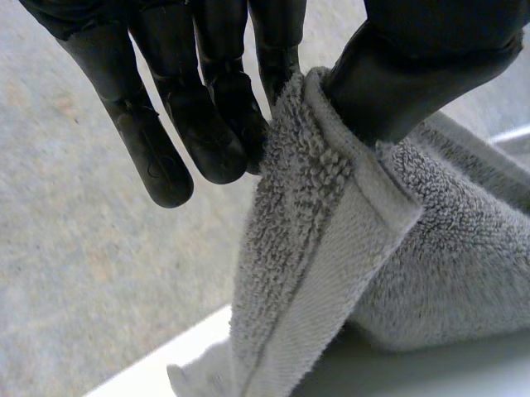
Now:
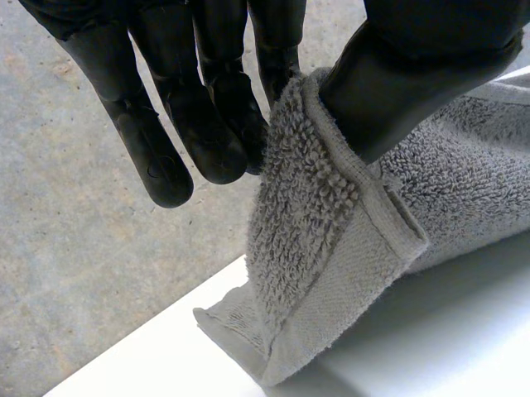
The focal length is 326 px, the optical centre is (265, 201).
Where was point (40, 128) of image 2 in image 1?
[31, 159]
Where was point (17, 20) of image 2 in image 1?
[25, 54]
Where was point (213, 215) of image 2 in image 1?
[202, 259]
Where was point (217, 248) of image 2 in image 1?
[203, 294]
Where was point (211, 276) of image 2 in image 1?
[194, 325]
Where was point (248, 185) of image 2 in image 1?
[241, 229]
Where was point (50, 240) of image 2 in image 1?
[25, 276]
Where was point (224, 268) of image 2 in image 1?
[209, 317]
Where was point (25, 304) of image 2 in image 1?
out of view
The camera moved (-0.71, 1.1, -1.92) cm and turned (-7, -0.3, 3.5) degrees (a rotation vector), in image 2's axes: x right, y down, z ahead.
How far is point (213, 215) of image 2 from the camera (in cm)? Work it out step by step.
Match in image 1: (202, 259)
Lens distortion: small
Corrected for the turn = (202, 259) rotated by (7, 0.3, -3.5) degrees = (207, 222)
Shift in y = 222 - 215 = 7 px, too small to triangulate
Depth ~ 57.4 cm
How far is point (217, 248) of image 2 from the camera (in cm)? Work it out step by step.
Match in image 1: (203, 294)
Lens distortion: small
Corrected for the turn = (203, 294) rotated by (7, 0.3, -3.5) degrees = (211, 256)
Shift in y = 256 - 248 = 8 px, too small to triangulate
Depth ~ 57.4 cm
